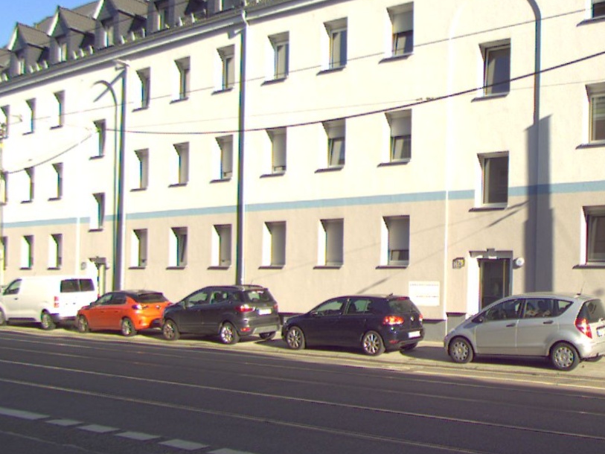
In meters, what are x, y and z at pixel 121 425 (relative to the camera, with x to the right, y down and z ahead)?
(-1.96, 2.11, 8.42)

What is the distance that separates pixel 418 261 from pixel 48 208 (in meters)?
20.7

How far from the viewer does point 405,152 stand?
75.8 ft

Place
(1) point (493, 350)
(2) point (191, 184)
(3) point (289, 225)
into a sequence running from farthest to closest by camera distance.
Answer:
1. (2) point (191, 184)
2. (3) point (289, 225)
3. (1) point (493, 350)

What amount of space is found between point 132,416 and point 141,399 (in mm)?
1361

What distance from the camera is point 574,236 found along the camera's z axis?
18.5 metres

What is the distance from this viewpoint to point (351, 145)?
77.6 ft

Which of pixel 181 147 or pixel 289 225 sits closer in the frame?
pixel 289 225

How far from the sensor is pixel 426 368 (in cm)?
1452

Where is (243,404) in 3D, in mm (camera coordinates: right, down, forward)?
(-750, 2229, 9719)

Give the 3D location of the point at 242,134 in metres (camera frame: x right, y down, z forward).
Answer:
(-2.01, -3.10, 27.06)

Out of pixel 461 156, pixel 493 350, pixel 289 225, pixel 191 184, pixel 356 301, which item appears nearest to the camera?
pixel 493 350

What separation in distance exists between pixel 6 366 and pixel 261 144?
13544mm

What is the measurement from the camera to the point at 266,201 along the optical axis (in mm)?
26027

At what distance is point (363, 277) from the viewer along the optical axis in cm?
2297

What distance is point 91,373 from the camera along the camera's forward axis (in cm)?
1329

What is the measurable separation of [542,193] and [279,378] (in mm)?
10105

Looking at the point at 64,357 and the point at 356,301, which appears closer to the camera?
the point at 64,357

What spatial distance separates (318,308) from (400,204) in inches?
177

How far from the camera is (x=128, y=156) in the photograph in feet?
105

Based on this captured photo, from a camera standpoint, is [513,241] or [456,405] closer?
[456,405]

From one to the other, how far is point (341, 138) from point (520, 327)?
36.9ft

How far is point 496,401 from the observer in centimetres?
971
